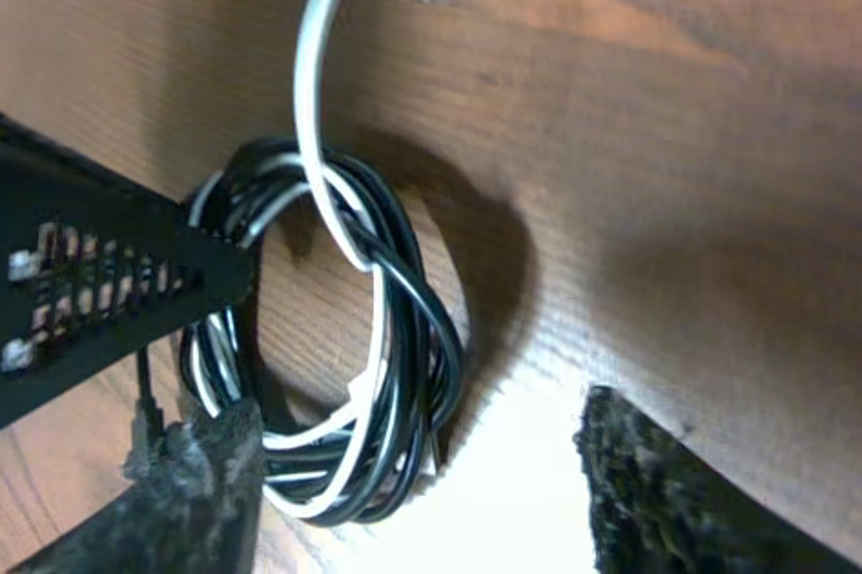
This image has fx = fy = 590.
In camera coordinates, the coil @ (x=323, y=338) has a depth of 19 centimetres.
The off-center distance of the coil @ (x=323, y=338) from the gripper centerline is 3 centimetres left.
